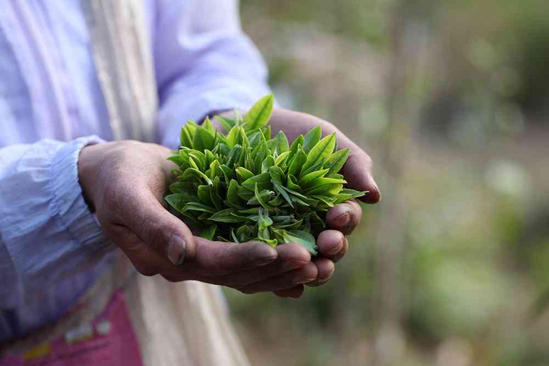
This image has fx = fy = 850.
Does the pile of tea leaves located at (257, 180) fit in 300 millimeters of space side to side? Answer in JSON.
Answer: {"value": true}
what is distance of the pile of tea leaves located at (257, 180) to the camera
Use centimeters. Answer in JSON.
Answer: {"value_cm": 52.1}
